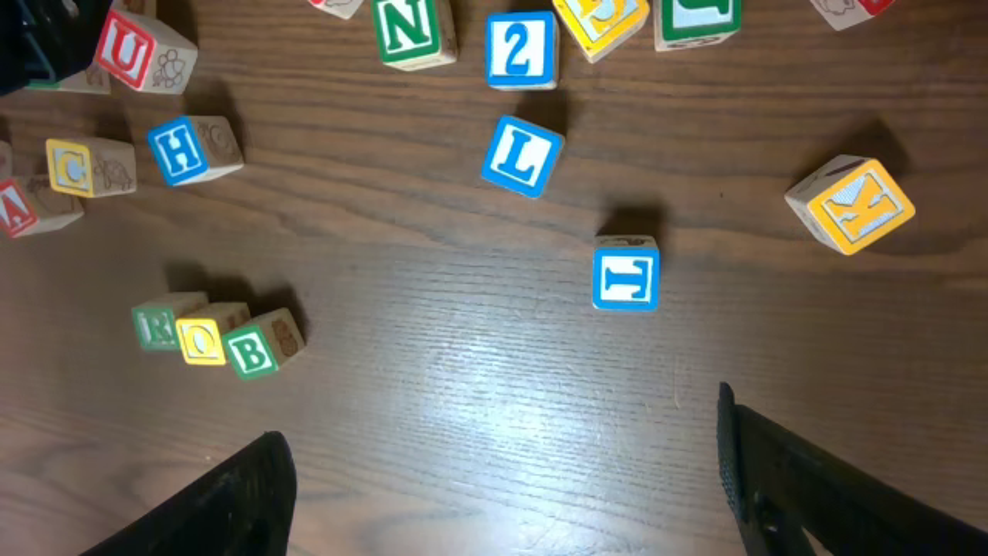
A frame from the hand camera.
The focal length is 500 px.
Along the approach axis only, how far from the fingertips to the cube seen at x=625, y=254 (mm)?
Estimated 144 millimetres.
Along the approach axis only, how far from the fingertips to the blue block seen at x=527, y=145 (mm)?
Estimated 160 millimetres.
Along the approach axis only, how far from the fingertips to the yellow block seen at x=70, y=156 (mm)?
Estimated 212 millimetres.
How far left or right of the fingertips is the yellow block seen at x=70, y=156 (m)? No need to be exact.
Maybe 0.24 metres to the left.
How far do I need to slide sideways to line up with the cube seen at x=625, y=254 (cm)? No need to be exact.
Around 6 centimetres to the right.
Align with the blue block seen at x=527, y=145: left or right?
Right!
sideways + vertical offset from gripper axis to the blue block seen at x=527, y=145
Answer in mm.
It's 16 millimetres to the right and 30 millimetres up.
